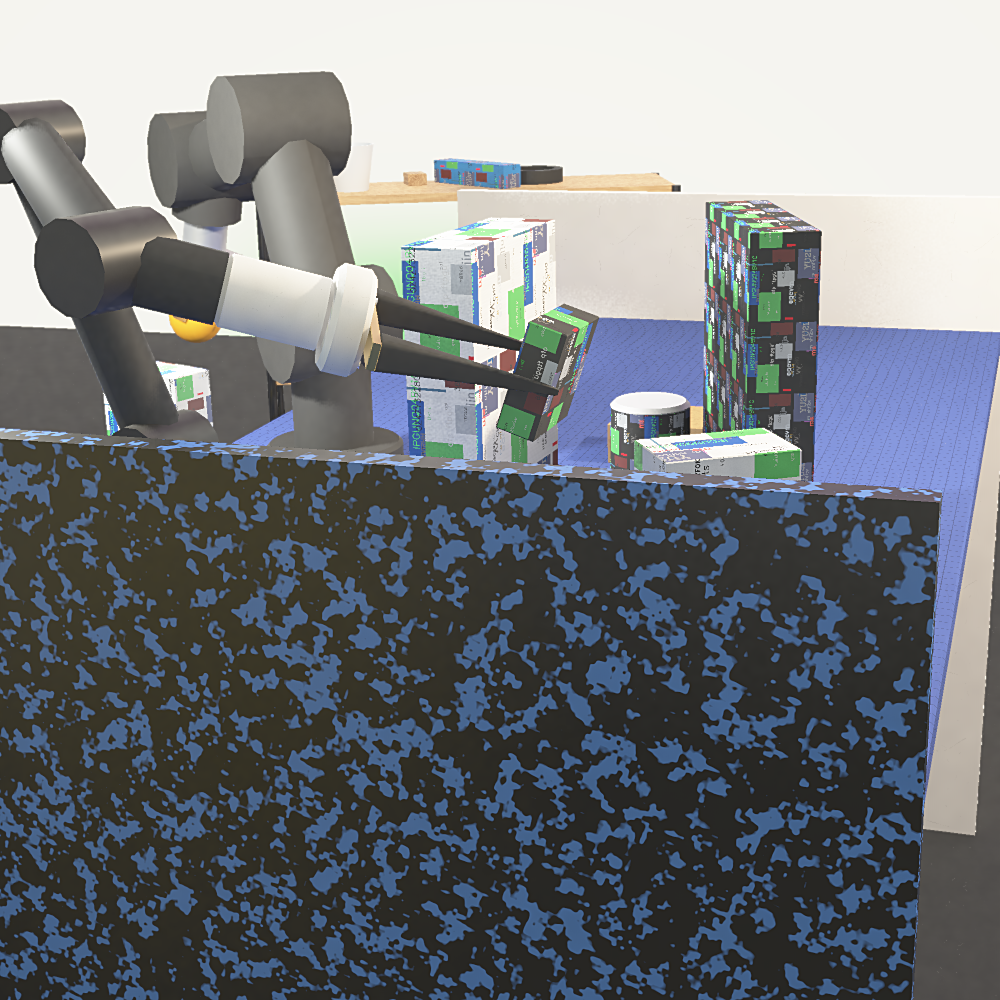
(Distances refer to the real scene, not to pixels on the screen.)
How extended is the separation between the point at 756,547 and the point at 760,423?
1.821 ft

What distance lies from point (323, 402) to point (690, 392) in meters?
0.554

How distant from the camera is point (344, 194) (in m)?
2.831

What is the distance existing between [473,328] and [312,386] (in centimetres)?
57.1

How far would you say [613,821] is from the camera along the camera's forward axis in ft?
2.805

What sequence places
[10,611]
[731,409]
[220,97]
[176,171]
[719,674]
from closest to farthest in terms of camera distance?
[719,674] → [10,611] → [731,409] → [220,97] → [176,171]

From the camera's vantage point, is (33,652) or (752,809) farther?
(33,652)

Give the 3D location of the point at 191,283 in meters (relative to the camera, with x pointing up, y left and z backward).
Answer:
(0.132, 0.188, -0.997)

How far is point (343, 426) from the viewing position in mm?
1653

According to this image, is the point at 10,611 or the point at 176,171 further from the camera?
the point at 176,171

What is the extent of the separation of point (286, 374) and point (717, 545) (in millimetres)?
901

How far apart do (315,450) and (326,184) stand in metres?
0.846

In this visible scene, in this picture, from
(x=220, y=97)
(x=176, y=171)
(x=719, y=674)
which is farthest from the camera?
(x=176, y=171)

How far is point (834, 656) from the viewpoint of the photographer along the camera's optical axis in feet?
2.594

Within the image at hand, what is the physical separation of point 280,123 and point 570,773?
971 millimetres

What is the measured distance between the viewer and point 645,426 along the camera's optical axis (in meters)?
1.487

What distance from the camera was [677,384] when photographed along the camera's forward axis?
2056mm

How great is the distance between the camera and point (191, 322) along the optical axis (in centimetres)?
198.0

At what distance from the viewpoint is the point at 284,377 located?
1.630 metres

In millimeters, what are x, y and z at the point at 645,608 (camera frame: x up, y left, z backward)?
(-54, -72, -815)

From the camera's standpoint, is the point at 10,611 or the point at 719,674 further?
the point at 10,611

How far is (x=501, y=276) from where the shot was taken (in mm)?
1301

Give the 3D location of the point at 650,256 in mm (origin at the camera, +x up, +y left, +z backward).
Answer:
(364, -225, -2445)
